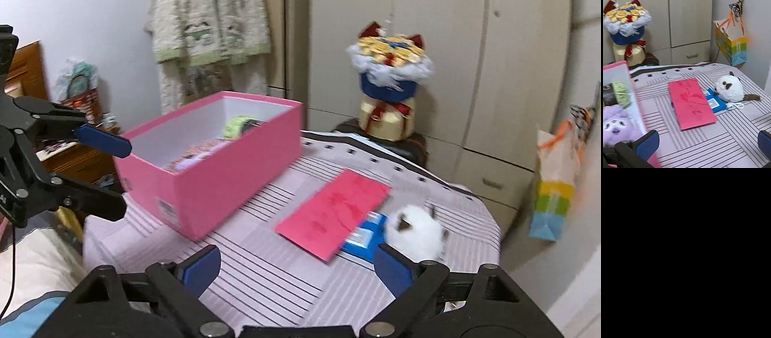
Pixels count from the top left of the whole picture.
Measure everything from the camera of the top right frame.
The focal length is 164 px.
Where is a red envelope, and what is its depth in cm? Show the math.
Pixel: (692, 103)
Endpoints: (674, 107), (706, 97)
Span in pixels = √((706 − 674)² + (107 − 97)²) = 34 px
Physical span ≈ 9.0 cm
Depth = focal length × physical span / span in pixels = 164 × 9.0 / 34 = 43.4 cm
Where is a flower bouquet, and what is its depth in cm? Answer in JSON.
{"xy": [626, 24], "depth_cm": 67.2}
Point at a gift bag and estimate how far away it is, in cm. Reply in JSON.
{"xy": [732, 45], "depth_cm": 86.8}
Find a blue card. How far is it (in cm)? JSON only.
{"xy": [716, 104], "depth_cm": 43.1}
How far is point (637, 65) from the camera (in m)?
0.886
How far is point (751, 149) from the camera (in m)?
0.340
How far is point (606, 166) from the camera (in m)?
0.060
